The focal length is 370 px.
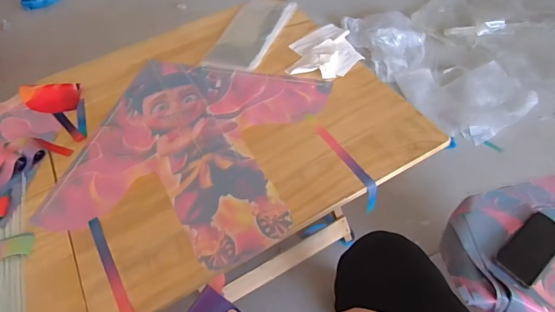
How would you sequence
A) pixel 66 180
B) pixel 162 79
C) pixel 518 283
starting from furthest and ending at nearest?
pixel 162 79, pixel 66 180, pixel 518 283

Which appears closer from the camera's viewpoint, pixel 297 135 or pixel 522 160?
pixel 297 135

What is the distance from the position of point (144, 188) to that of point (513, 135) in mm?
1316

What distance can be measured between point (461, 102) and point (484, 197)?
2.610ft

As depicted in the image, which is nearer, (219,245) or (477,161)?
(219,245)

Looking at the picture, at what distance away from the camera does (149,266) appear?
68.4cm

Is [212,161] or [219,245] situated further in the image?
[212,161]

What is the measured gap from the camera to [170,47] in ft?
3.426

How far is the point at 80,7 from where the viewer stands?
217.1 centimetres

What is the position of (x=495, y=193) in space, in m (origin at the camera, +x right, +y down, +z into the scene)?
(0.461, 0.080, 0.793)

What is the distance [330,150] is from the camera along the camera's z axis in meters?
0.805

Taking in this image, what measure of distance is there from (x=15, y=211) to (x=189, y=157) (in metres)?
0.362

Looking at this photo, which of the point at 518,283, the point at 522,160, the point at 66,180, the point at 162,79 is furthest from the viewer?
the point at 522,160

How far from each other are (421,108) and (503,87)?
0.331 meters

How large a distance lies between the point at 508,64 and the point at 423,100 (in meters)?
0.392

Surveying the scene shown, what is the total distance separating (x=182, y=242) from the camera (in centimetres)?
70.7

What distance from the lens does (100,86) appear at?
0.980 m

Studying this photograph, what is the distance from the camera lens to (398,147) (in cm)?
79.1

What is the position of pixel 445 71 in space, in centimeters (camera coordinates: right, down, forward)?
(70.2, -35.2, 156.1)

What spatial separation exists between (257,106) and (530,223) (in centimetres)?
61.5

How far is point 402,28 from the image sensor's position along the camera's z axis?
1.696 m

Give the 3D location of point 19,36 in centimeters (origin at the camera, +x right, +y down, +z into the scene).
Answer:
(-138.1, -63.9, 200.6)

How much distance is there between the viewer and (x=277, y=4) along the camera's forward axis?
1.136 meters
